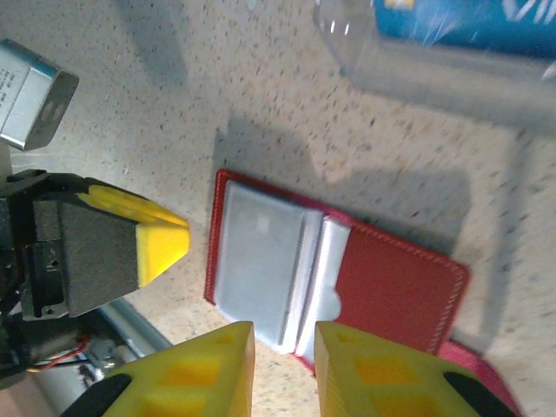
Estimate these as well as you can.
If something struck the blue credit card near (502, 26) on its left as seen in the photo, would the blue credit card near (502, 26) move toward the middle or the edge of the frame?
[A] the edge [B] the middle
A
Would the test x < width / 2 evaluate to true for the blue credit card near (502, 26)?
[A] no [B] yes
A
